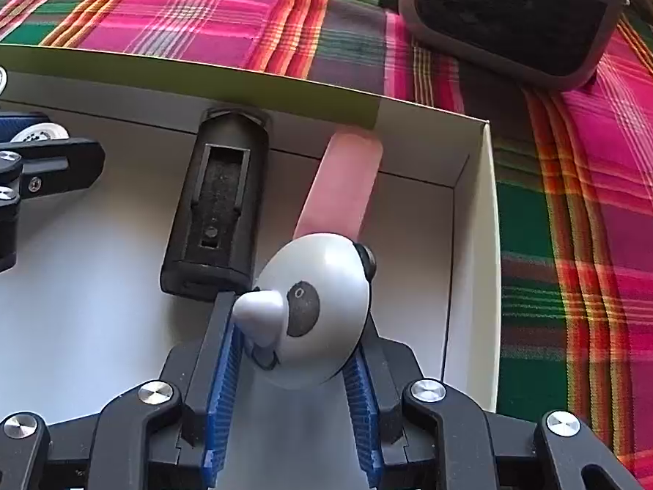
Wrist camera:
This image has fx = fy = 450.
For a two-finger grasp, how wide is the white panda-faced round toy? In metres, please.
0.037
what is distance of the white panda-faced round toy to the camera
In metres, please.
0.098
